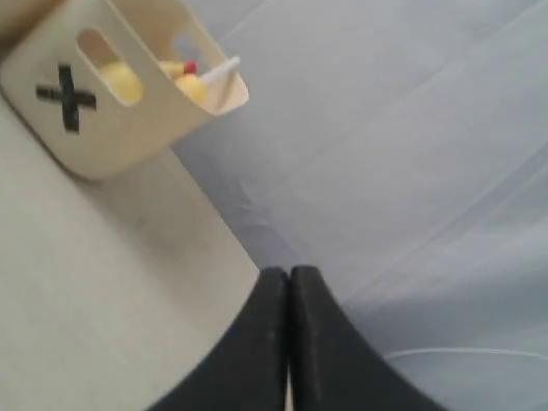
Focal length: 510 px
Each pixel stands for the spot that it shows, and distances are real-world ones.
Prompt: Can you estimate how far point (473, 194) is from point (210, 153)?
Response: 41.5 cm.

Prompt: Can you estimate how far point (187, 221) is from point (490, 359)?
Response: 52.2 cm.

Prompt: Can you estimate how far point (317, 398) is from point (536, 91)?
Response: 75.5 cm.

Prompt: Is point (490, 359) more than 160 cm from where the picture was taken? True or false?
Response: False.

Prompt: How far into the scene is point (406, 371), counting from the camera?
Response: 84.5 cm.

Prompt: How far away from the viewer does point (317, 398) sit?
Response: 7.0 cm.

